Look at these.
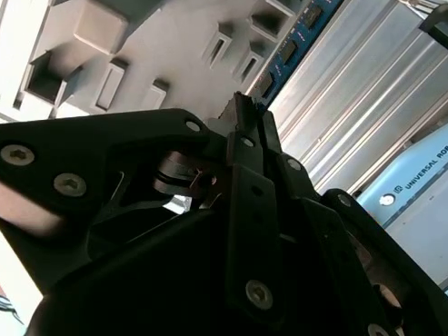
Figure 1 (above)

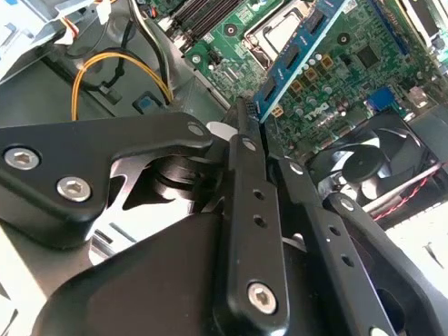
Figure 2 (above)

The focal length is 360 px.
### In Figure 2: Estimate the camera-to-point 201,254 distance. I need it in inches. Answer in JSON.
{"result_in": 3.2}

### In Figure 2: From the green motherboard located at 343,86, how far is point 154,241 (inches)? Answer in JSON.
{"result_in": 12.7}

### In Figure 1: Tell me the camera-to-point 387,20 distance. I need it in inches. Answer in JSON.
{"result_in": 13.3}

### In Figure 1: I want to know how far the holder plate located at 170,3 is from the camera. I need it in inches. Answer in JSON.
{"result_in": 13.0}

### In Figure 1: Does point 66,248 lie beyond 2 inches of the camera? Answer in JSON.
{"result": true}

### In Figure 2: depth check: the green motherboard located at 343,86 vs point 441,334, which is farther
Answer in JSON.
{"result": "green motherboard located at 343,86"}

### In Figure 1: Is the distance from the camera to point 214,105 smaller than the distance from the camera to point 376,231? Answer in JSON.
{"result": false}

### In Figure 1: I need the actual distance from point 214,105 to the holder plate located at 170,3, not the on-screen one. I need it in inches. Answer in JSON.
{"result_in": 4.4}

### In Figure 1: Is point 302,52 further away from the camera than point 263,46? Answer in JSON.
{"result": false}

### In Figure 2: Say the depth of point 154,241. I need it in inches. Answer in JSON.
{"result_in": 3.1}

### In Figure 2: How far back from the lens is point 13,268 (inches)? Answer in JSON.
{"result_in": 2.9}

